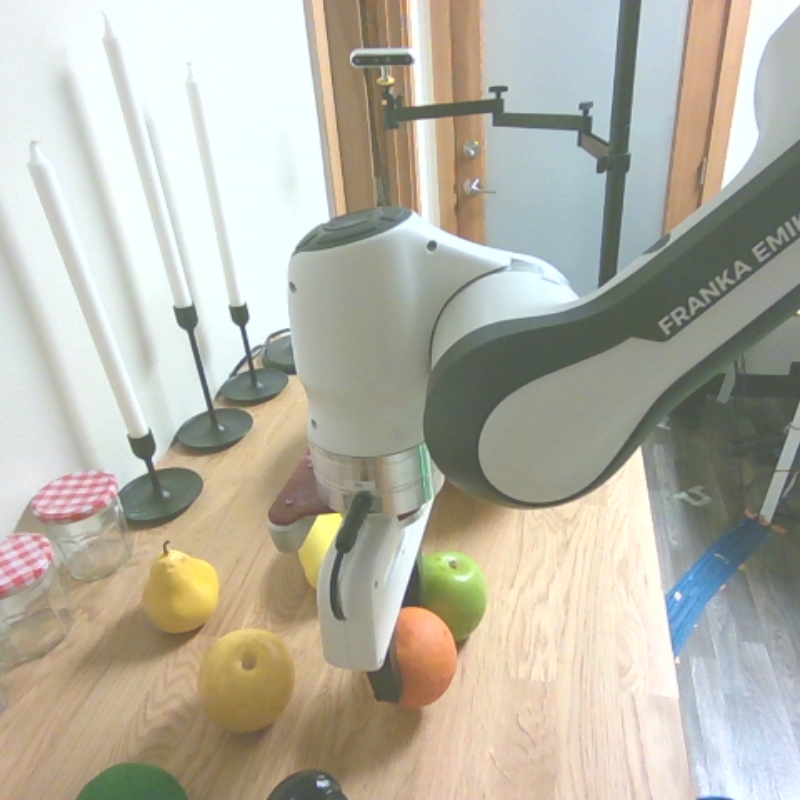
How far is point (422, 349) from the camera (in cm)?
37.9
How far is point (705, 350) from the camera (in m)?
0.29
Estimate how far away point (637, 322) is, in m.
0.28
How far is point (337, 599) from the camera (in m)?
0.37
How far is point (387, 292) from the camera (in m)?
0.35
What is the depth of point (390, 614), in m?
0.42
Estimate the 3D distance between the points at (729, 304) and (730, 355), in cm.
2.5
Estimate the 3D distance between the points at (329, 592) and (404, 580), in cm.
8.4
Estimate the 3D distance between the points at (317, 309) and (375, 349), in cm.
3.8
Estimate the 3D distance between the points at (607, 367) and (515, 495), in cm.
7.1
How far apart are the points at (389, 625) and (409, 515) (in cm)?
7.0
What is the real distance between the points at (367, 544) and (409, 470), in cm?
5.0
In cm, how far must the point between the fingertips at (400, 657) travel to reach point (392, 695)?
3.9
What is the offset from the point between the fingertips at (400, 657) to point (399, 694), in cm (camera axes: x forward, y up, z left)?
-4.0, -1.2, 0.1
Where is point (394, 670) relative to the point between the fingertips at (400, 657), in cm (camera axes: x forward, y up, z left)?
-5.9, 1.4, 0.4
